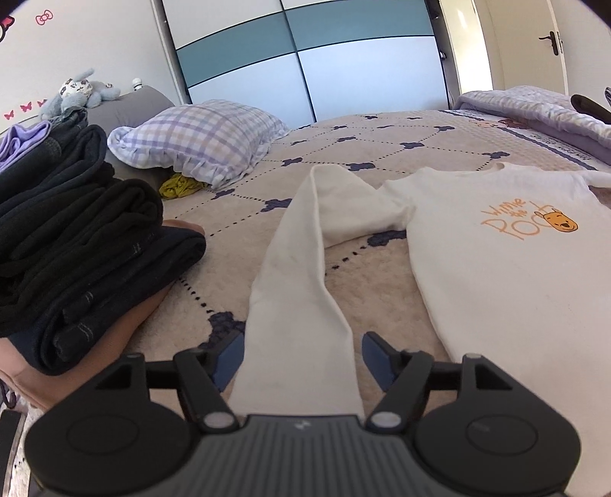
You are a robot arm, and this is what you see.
Input: Give a pixel on the white long-sleeved sweatshirt, and its distance along the optical axis in cm. (Use "null" if it's out of view.)
Output: (497, 260), 22 centimeters
Input: What distance is the checked pillow at (199, 142) from the camera at, in cm? Roughly is fine. (Use "null" if it's out of view.)
Output: 67 centimeters
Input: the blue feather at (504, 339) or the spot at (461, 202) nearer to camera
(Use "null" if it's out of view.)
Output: null
Input: I'd like to know the distance between the spot at (239, 77) and the spot at (172, 277). Use cm. Roughly is fine.
Output: 167 centimeters
